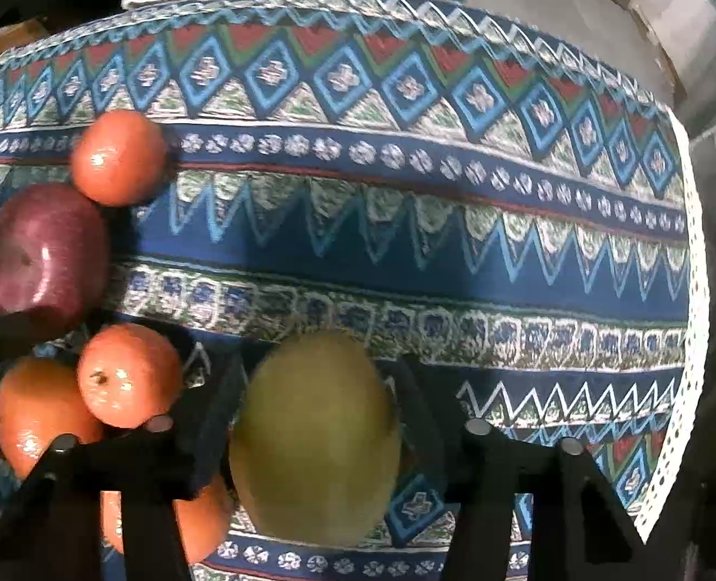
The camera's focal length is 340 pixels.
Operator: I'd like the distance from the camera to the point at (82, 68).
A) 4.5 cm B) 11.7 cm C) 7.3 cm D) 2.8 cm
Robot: B) 11.7 cm
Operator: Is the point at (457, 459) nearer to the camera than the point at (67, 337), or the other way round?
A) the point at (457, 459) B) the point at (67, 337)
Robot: A) the point at (457, 459)
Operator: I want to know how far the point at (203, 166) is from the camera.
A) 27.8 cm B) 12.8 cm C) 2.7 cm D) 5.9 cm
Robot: B) 12.8 cm
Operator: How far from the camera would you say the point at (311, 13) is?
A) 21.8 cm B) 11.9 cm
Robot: B) 11.9 cm
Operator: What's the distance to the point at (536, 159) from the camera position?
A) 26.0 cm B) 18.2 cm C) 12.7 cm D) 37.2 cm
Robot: C) 12.7 cm
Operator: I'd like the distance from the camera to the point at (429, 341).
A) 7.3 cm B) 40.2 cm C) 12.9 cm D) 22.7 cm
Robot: C) 12.9 cm
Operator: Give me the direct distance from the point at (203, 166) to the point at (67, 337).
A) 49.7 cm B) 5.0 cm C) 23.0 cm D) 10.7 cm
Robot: D) 10.7 cm
